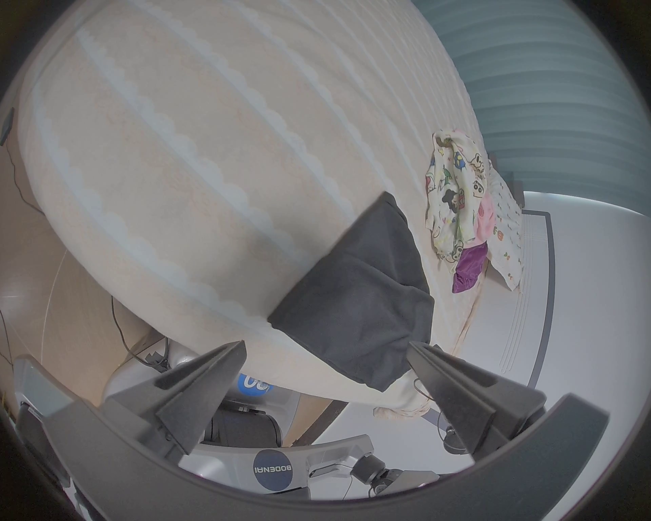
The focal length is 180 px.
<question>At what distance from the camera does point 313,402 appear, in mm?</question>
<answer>900 mm</answer>
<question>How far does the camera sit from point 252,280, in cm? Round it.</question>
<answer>15 cm</answer>
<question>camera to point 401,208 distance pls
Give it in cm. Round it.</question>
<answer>25 cm</answer>
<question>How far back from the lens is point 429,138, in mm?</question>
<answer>287 mm</answer>
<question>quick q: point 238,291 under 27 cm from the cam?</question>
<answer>yes</answer>
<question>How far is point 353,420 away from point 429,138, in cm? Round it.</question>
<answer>122 cm</answer>
